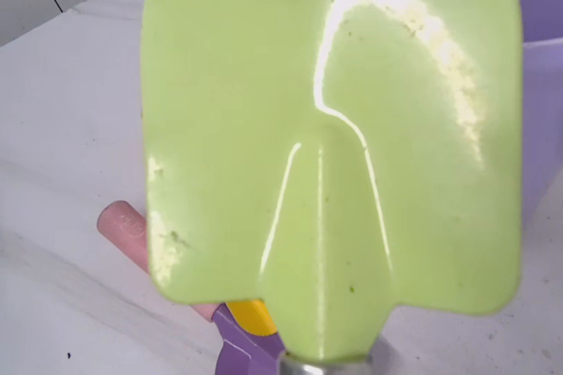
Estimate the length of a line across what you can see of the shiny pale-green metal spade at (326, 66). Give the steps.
True size: about 7.0 cm
Edges: (141, 65), (520, 68)
Apparent size = sqrt((520 - 141)^2 + (68 - 65)^2) = 379 px
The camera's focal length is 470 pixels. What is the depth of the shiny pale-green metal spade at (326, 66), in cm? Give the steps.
Distance = focal length * true size / apparent size = 470 * 7.0 / 379 = 8.7 cm
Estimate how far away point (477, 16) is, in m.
0.081
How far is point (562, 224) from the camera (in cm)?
30.2
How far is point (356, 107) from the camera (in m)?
0.086
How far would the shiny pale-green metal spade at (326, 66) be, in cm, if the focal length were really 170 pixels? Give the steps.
Distance = focal length * true size / apparent size = 170 * 7.0 / 379 = 3.1 cm
